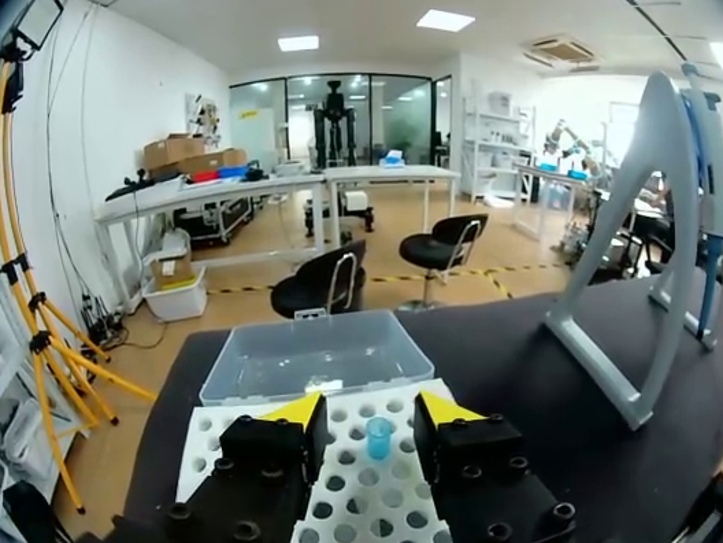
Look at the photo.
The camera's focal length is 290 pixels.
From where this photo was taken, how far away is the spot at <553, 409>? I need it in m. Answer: around 0.18 metres
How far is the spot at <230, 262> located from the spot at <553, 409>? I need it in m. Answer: around 2.10 metres
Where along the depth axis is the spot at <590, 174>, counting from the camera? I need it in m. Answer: around 2.08 metres
